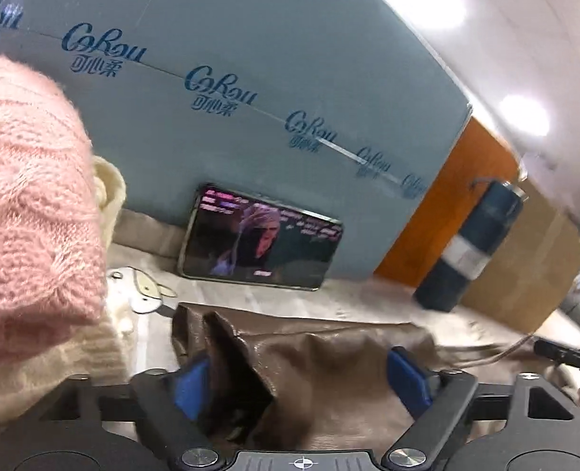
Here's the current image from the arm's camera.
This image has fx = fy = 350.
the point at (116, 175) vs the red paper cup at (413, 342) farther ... Not visible
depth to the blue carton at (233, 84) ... 222 millimetres
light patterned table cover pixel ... (375, 295)
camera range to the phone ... 290 millimetres
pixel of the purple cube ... Not in view
